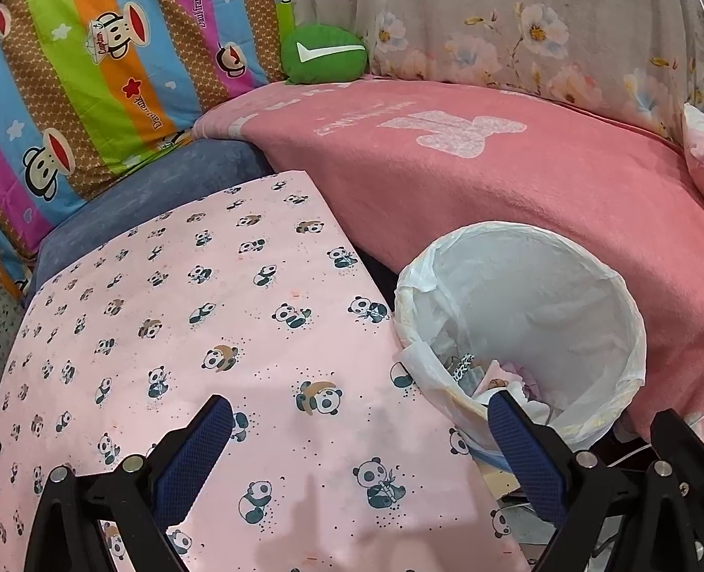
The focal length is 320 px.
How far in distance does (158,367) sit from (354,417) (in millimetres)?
196

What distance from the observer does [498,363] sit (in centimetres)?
38.8

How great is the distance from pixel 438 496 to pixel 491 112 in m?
0.709

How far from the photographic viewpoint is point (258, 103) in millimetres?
899

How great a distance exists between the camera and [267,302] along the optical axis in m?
0.299

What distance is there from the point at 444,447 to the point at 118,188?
1.072m

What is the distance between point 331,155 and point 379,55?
0.814 meters

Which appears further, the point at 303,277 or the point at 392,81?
the point at 392,81

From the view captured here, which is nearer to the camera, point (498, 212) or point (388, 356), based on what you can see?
point (388, 356)

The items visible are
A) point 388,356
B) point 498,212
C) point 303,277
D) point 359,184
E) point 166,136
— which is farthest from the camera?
point 166,136

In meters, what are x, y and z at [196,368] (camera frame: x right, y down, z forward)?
(-0.140, 0.072, 0.251)

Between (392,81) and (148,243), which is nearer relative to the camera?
(148,243)

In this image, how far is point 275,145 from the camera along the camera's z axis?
666 mm

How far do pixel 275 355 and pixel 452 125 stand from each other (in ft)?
1.662

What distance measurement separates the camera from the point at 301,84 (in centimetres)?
105.7

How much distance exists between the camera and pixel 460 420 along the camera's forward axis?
19.3 centimetres

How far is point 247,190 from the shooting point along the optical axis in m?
0.497

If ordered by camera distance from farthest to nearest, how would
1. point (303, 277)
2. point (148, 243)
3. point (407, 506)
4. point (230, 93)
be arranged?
point (230, 93)
point (148, 243)
point (303, 277)
point (407, 506)

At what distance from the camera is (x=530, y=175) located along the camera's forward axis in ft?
1.174

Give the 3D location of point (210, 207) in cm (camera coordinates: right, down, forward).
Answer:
(-23.5, -13.3, 47.6)

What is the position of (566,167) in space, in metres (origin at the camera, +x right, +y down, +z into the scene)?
(0.325, -0.188, 0.377)

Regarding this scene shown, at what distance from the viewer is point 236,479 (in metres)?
0.180

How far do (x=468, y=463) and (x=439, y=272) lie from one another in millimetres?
193
